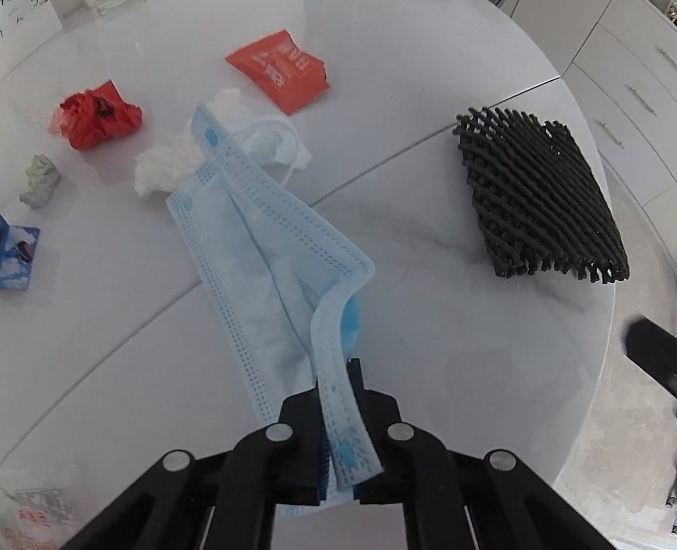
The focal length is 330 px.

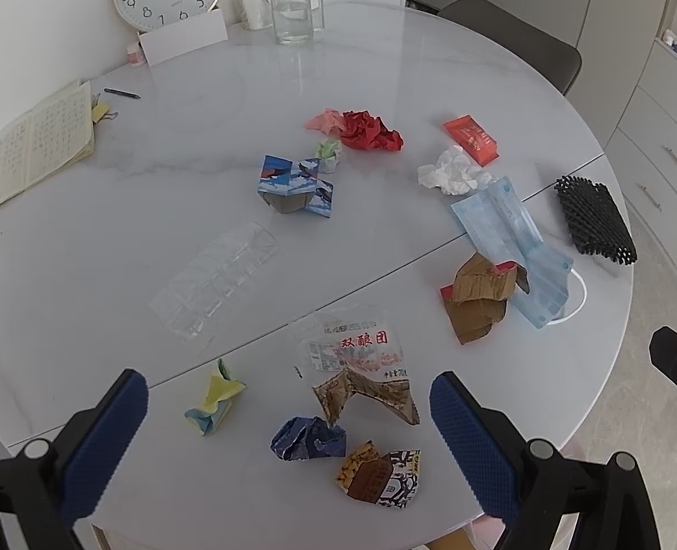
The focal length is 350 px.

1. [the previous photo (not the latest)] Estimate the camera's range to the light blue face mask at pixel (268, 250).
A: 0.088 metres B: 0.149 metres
B
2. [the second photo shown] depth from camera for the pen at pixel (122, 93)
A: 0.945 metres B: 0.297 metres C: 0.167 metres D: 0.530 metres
D
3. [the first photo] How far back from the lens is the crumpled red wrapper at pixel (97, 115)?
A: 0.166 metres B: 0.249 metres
A
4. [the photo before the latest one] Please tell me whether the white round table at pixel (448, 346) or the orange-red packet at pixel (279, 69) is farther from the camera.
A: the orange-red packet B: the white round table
A
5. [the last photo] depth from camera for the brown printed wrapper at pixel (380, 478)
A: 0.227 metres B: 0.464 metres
A
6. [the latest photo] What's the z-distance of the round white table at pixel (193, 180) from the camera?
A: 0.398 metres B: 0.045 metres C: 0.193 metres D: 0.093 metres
A
